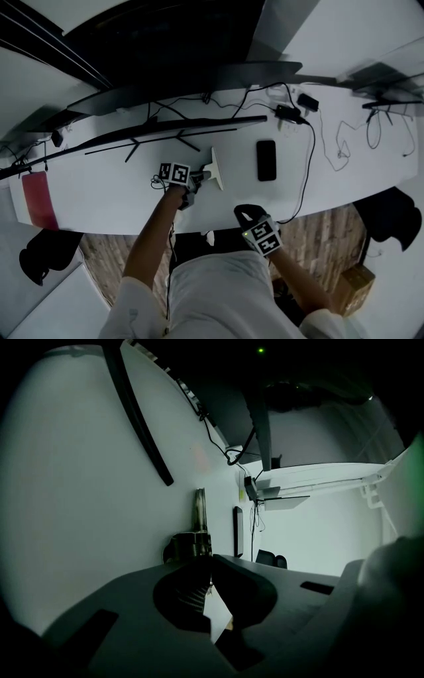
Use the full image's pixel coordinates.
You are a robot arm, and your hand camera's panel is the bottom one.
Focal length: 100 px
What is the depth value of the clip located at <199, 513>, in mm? Approx. 142mm
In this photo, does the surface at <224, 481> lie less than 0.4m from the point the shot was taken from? Yes
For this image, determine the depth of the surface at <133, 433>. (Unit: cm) Approx. 6.8cm
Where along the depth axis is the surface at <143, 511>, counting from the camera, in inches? Approx. 3.1in
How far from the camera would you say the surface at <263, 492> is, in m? Approx. 0.833m
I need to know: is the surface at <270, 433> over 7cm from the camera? Yes
